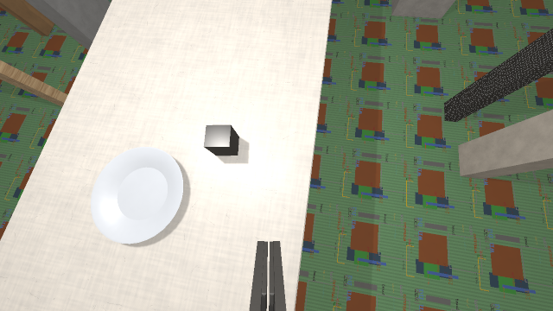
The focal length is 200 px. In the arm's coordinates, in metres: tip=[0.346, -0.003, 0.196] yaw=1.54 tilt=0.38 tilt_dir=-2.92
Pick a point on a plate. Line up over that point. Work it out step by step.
Plate: at (136, 194)
Going straight down, the gripper lands at: (284, 223)
Gap right in the image: about -0.278 m
Gap up in the image: about 0.050 m
Image right, in the arm's axes = (cos(yaw), sin(yaw)) = (cos(1.54), sin(1.54)) = (0.031, 1.000)
Image up, in the arm's axes = (-sin(yaw), cos(yaw)) = (-1.000, 0.031)
Move = gap right * image right + gap up * image up = -0.278 * (0.031, 1.000) + 0.050 * (-1.000, 0.031) = (-0.059, -0.276) m
New position = tip + move = (0.346, -0.003) + (-0.059, -0.276) = (0.287, -0.279) m
Distance to move = sqrt((-0.059)^2 + (-0.276)^2) = 0.282 m
Lined up to begin with (within 0.02 m)? 0.282 >= 0.02, so no
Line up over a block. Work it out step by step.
Block: at (221, 140)
Going straight down, the gripper lands at: (284, 223)
Gap right in the image: about -0.102 m
Gap up in the image: about 0.137 m
Image right, in the arm's axes = (cos(yaw), sin(yaw)) = (cos(1.54), sin(1.54)) = (0.031, 1.000)
Image up, in the arm's axes = (-sin(yaw), cos(yaw)) = (-1.000, 0.031)
Move = gap right * image right + gap up * image up = -0.102 * (0.031, 1.000) + 0.137 * (-1.000, 0.031) = (-0.140, -0.098) m
New position = tip + move = (0.346, -0.003) + (-0.140, -0.098) = (0.206, -0.101) m
Distance to move = sqrt((-0.140)^2 + (-0.098)^2) = 0.171 m
Lined up to begin with (within 0.02 m)? 0.171 >= 0.02, so no
